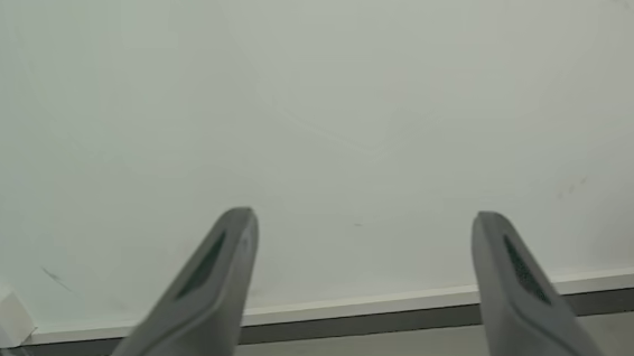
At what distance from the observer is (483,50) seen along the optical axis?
24.06 inches

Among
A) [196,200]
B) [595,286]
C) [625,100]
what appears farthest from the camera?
[196,200]

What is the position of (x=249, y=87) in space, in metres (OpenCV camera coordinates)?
(-0.086, -0.113, 0.705)

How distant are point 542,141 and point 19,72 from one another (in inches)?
27.37

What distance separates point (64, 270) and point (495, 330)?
3.180 ft

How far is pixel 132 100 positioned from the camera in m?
0.755

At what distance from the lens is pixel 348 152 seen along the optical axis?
2.335 feet

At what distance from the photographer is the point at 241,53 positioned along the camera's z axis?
686 millimetres

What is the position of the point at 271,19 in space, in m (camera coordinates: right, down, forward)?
(-0.053, -0.186, 0.657)

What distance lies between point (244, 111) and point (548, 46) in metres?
0.378

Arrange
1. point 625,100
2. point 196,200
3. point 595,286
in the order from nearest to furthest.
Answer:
point 625,100 → point 595,286 → point 196,200

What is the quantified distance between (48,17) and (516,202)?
64.3cm

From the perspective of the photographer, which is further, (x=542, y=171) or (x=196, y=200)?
(x=196, y=200)

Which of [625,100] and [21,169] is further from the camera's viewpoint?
[21,169]

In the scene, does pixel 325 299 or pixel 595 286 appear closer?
pixel 595 286

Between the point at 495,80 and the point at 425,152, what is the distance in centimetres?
12.6

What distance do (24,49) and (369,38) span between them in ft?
1.522

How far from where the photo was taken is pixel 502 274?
0.287ft

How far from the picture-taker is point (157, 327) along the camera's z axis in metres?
0.081

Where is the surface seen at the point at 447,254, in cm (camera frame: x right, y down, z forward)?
(18.1, 10.8, 74.7)

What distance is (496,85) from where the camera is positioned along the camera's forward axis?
0.625 meters

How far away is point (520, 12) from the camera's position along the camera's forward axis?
0.582 m

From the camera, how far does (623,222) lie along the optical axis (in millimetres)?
662
